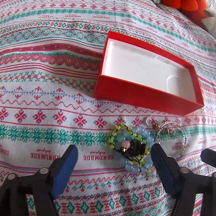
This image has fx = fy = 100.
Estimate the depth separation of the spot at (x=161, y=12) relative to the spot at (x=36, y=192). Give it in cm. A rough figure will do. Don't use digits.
twenty-seven centimetres
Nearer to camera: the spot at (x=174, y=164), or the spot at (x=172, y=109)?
the spot at (x=174, y=164)
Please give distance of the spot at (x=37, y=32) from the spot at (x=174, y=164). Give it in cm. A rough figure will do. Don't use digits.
thirty centimetres
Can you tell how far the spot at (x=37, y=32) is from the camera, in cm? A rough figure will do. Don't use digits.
eighteen centimetres
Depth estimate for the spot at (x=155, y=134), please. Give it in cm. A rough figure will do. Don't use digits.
nineteen centimetres
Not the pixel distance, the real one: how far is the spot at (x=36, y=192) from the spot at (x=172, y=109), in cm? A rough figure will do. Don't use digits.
twenty-two centimetres
